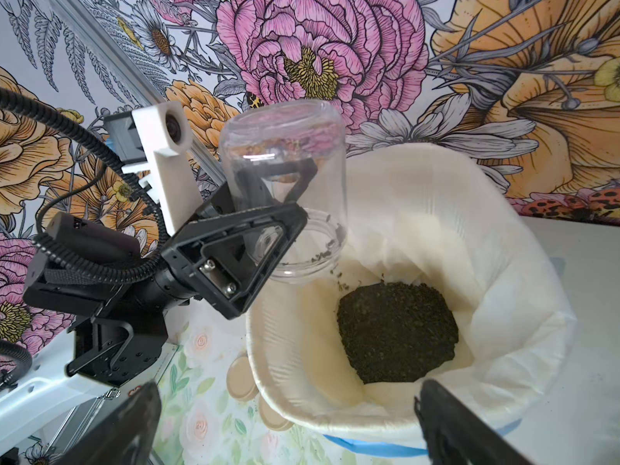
Along the tool's pointing axis, how far past the tip is the cream bin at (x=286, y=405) in cm?
7.8 cm.
State the up/down offset of the cream bin from the gripper's pointing line in the gripper's own frame. Report lengths in cm.
12.7 cm down.
How far left/right must the TCP travel to sit in line with the cream bin in cm?
0.3 cm to the left.
